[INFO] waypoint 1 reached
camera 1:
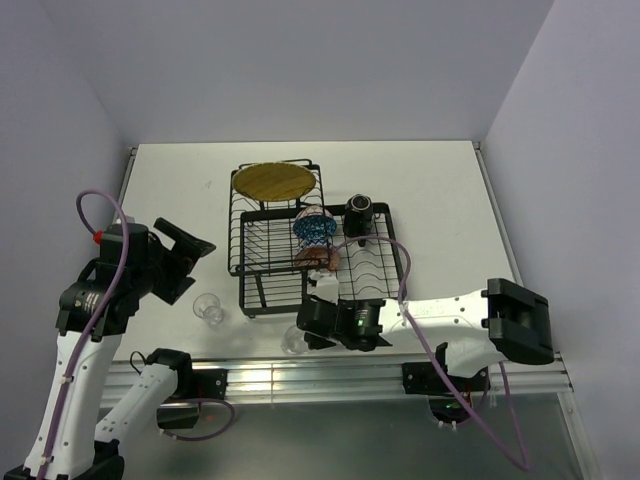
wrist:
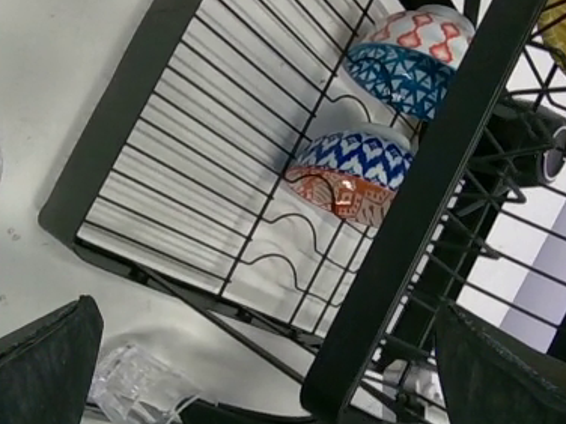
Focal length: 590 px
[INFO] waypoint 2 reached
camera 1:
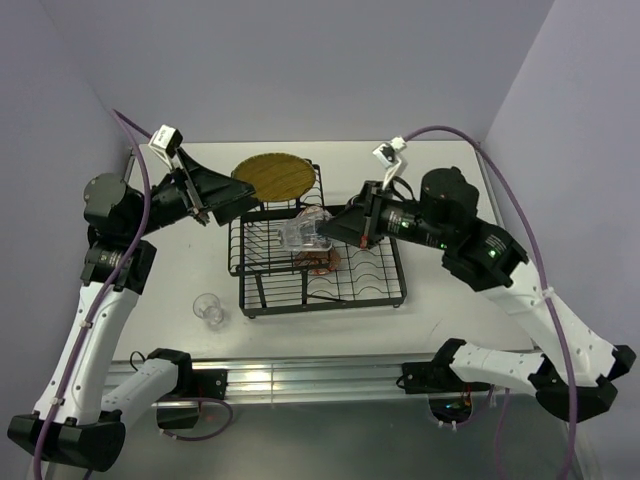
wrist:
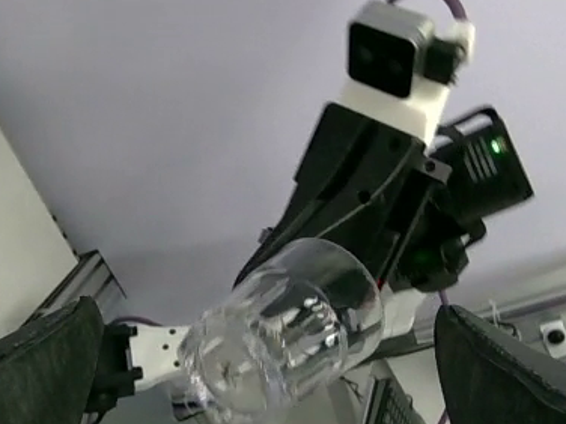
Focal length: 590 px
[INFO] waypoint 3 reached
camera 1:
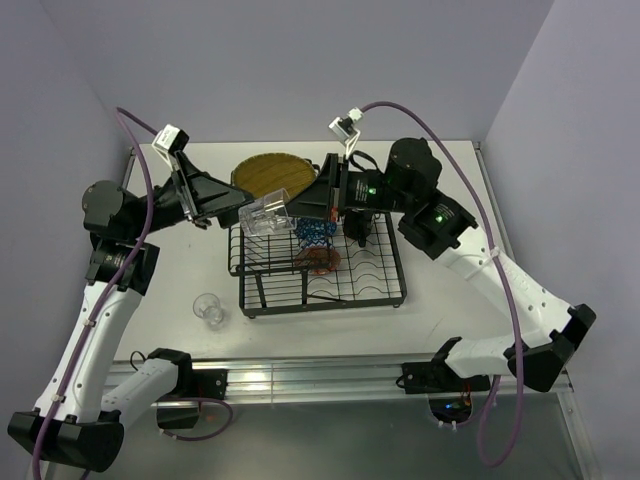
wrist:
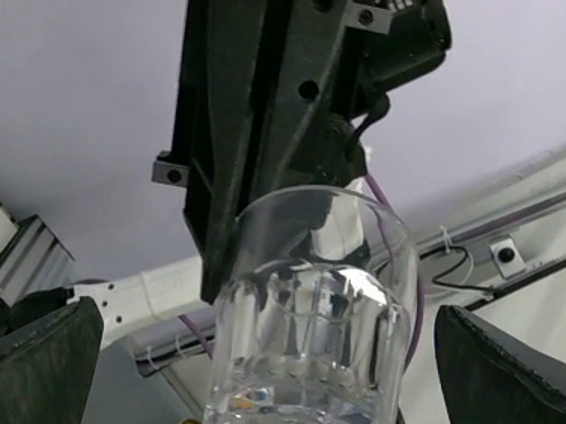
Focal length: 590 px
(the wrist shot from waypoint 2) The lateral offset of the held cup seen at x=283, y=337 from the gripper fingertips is 0.4cm right.
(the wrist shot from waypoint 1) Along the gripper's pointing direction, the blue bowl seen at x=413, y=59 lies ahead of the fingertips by 28.4cm.
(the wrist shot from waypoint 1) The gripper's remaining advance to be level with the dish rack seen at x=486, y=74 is 8.6cm.
